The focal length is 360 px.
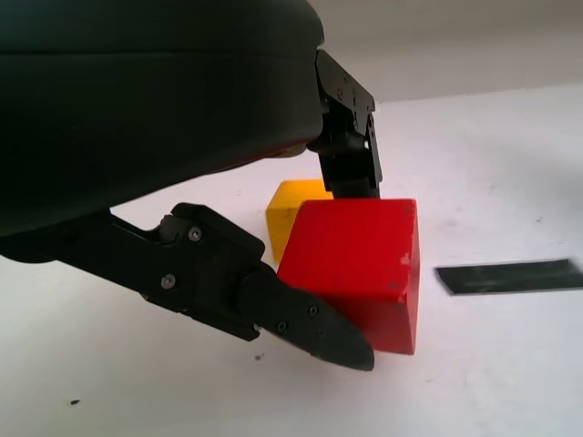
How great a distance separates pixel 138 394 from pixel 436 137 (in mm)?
393

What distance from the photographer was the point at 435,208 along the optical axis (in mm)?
282

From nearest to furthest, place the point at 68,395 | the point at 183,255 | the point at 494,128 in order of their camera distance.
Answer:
the point at 183,255 → the point at 68,395 → the point at 494,128

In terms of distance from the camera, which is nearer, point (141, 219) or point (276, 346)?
point (276, 346)

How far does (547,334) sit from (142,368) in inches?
7.93

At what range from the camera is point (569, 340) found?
0.17m

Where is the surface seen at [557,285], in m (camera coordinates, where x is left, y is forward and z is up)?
(-0.147, 0.195, -0.039)

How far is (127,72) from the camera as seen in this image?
51 millimetres

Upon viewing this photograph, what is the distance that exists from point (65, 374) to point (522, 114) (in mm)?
545

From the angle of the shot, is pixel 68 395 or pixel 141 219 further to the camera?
pixel 141 219

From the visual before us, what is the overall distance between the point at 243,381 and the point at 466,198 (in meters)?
0.22

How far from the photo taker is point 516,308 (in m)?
0.18

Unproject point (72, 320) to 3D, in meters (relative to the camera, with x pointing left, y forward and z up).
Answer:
(0.137, 0.222, -0.066)

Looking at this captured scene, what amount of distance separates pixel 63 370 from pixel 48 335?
37mm

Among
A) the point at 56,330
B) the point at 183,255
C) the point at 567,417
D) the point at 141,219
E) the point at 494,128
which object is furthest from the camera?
the point at 494,128

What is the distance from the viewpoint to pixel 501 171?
32.3 cm

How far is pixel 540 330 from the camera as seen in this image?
0.17 m

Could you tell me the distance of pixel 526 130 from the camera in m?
0.41

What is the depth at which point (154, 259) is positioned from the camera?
8.2 centimetres

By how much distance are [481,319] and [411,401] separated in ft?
0.21

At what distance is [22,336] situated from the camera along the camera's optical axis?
0.707 feet

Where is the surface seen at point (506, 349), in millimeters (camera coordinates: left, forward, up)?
(-101, 166, -63)

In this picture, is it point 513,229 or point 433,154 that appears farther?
point 433,154
